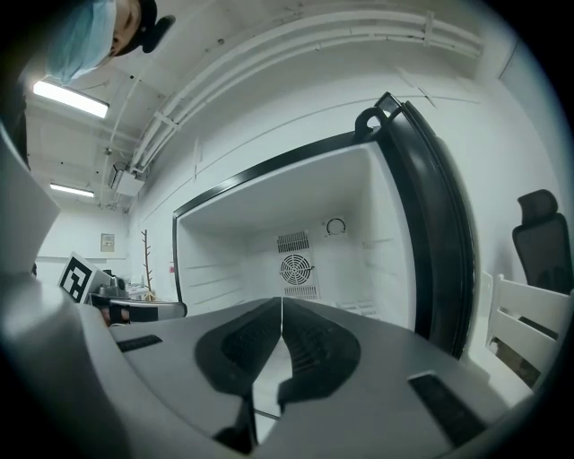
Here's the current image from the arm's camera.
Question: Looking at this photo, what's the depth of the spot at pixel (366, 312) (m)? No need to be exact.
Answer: The depth is 0.20 m.

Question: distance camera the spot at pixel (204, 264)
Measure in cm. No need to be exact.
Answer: Looks like 29 cm.

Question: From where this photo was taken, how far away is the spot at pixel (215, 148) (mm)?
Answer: 1248 mm from the camera.

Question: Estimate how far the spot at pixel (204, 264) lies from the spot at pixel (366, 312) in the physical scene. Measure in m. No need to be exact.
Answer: I get 0.36 m.

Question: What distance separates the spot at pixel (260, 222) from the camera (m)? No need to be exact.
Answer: Its depth is about 0.34 m.

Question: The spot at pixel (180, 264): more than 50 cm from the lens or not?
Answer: no

